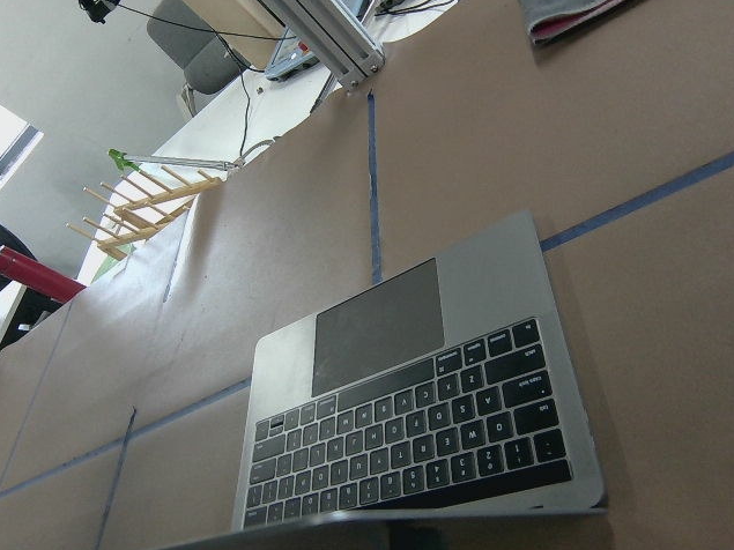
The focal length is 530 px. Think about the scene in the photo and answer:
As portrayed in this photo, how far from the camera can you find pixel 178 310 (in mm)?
746

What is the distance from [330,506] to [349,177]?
0.359 meters

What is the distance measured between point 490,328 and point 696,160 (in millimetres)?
169

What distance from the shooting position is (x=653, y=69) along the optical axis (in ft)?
1.302

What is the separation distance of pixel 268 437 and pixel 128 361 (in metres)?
0.394

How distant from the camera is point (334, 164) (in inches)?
25.59

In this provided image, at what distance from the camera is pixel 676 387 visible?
0.926 feet

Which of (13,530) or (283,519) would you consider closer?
(283,519)

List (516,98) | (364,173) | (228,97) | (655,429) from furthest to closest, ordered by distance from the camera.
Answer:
(228,97) → (364,173) → (516,98) → (655,429)

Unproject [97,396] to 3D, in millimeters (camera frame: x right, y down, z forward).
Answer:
(-394, 179, 784)

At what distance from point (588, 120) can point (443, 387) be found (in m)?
0.236

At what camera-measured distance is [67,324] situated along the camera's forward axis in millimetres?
1062

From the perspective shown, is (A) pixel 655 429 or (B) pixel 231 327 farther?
(B) pixel 231 327

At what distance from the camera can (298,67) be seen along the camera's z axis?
3.783 feet

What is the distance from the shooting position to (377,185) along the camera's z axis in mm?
567

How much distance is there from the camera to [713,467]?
0.837 feet

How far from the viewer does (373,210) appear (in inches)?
21.63

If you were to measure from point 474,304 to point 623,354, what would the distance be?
110mm

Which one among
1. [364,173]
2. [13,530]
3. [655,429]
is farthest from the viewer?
[13,530]

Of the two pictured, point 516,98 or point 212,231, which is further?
point 212,231

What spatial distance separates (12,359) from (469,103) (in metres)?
1.190

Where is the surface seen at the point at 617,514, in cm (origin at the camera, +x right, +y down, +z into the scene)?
(12.8, 12.2, 27.2)

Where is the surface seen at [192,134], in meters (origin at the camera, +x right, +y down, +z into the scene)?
(-0.485, -0.391, 1.488)
